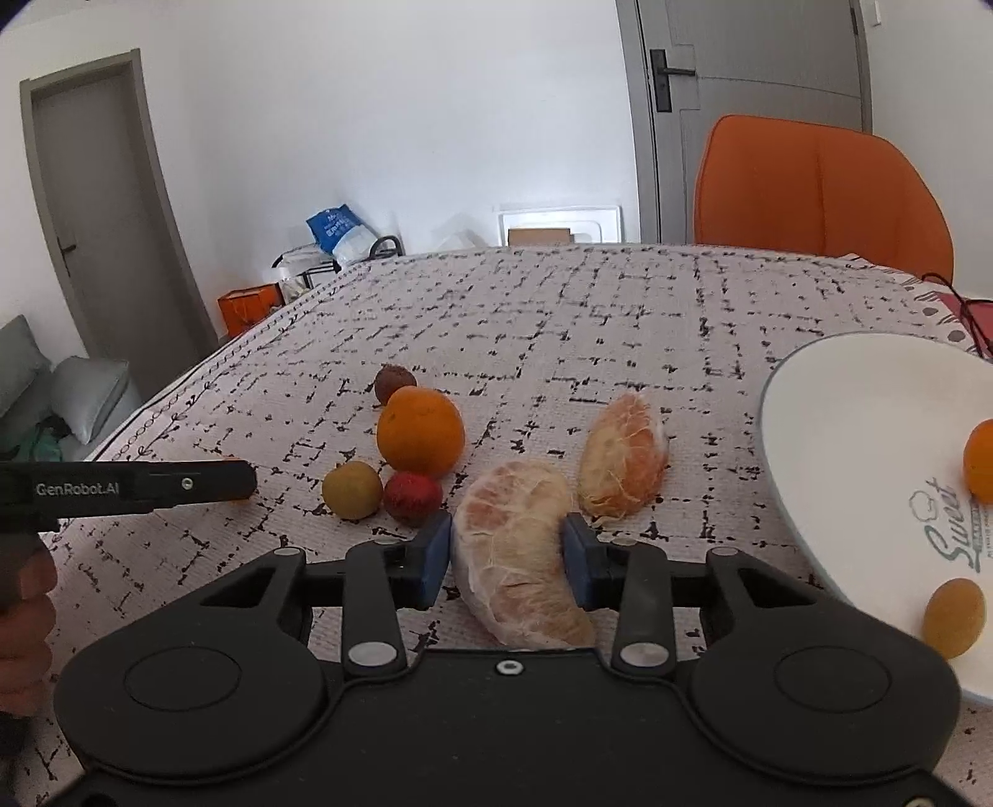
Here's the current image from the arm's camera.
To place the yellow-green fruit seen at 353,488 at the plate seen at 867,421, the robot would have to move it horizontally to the right in the image.
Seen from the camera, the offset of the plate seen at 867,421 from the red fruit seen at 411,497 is 208 millimetres right, 29 millimetres up and 6 millimetres back.
